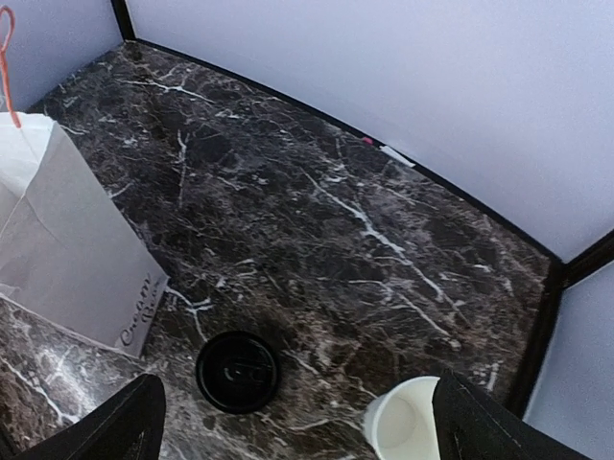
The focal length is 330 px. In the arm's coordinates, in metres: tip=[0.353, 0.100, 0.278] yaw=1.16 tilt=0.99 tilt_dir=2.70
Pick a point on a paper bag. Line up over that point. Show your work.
Paper bag: at (75, 265)
Spot straight below the gripper: (289, 406)
Error right in the image ≈ -0.168 m
Error up in the image ≈ 0.083 m
Image right, in the arm's axes = (cos(yaw), sin(yaw)) = (cos(1.16), sin(1.16)) = (0.399, 0.917)
Image up, in the arm's axes = (-sin(yaw), cos(yaw)) = (-0.917, 0.399)
Move = error right · image right + error up · image up = -0.168 · (0.399, 0.917) + 0.083 · (-0.917, 0.399) = (-0.143, -0.121) m
New position = tip + move = (0.353, 0.100) + (-0.143, -0.121) = (0.210, -0.021) m
Distance to move = √((-0.143)² + (-0.121)²) = 0.187 m
Lined up already (within 0.02 m)? 0.187 ≥ 0.02, so no
